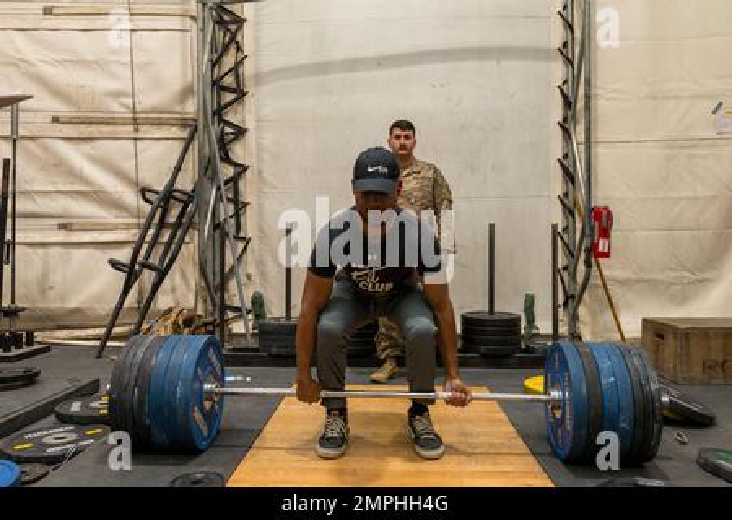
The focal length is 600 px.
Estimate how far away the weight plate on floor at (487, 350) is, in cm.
342.2
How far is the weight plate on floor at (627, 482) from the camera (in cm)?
178.5
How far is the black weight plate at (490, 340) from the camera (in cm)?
341.4
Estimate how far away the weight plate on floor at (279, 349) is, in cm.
349.1
